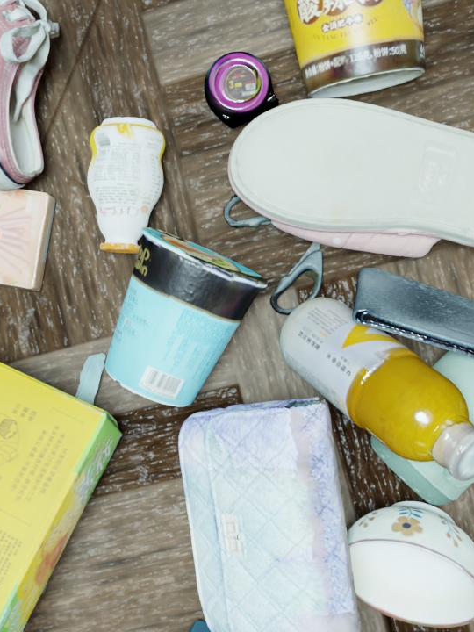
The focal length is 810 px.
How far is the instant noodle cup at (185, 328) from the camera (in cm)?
65.1
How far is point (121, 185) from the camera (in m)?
0.64
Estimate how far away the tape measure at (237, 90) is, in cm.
67.3
